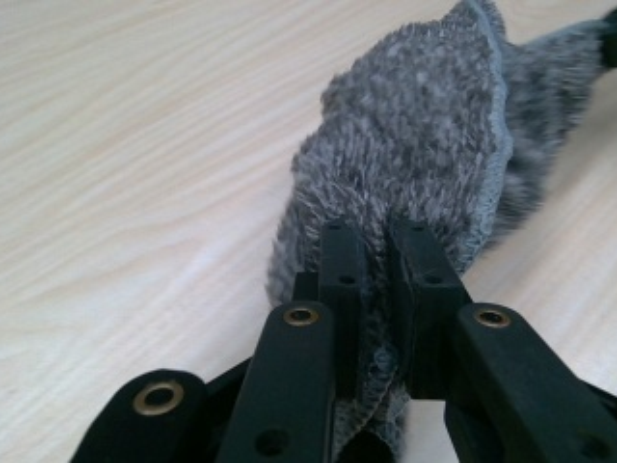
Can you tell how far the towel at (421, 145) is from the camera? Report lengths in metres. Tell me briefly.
The towel at (421, 145) appears at a camera distance of 0.132 m.
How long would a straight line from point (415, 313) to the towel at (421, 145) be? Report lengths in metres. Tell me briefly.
The distance separating point (415, 313) and the towel at (421, 145) is roughly 0.071 m.
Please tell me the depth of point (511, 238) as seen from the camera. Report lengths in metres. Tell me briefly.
Point (511, 238) appears at a camera distance of 0.187 m.
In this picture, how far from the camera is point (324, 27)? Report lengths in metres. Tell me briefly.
The distance between the lens and point (324, 27) is 0.284 m.
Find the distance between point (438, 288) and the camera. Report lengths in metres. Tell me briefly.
From where the picture was taken, point (438, 288) is about 0.076 m away.
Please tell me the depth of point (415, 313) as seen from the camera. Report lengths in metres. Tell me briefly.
The estimated depth of point (415, 313) from the camera is 0.078 m.
